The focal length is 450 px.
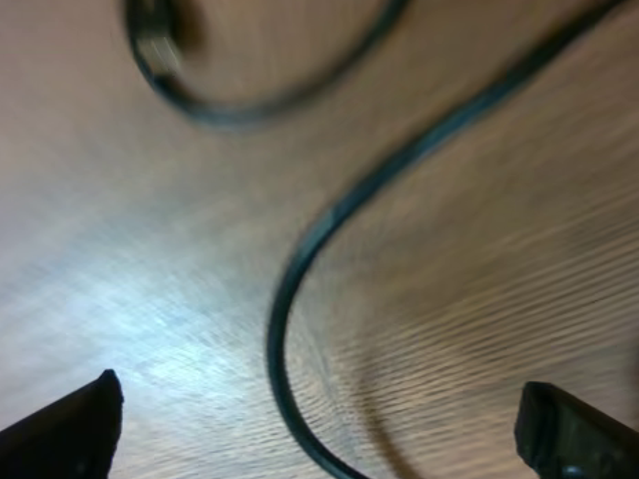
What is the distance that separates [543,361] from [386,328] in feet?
0.155

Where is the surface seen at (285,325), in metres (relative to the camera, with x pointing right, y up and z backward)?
(-0.012, -0.030, -0.155)

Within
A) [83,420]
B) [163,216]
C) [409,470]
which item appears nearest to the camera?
[83,420]

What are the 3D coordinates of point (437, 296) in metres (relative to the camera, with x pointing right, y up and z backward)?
(0.037, -0.018, -0.140)

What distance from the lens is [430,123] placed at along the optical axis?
13.9cm

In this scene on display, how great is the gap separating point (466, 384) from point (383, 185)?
0.222ft

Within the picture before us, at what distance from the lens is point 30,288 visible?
190 mm

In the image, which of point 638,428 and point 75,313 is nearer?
point 638,428

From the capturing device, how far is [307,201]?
0.497 ft

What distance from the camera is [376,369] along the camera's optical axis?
146mm

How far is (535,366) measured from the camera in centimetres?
13.1

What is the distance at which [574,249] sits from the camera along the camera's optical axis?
12.7 centimetres

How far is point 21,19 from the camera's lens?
0.188 meters

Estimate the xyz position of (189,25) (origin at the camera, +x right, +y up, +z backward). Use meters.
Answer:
(-0.048, 0.079, -0.164)

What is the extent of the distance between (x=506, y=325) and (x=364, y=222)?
5.4 centimetres

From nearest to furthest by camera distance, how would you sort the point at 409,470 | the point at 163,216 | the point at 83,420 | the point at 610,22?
the point at 83,420
the point at 610,22
the point at 409,470
the point at 163,216

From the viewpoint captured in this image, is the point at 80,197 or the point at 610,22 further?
the point at 80,197

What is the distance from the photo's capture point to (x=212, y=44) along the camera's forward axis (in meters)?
0.161

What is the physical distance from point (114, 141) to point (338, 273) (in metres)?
0.103

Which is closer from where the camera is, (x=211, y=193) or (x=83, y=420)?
(x=83, y=420)

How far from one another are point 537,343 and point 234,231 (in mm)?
105

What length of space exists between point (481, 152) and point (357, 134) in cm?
3.9

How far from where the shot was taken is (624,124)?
4.83 inches
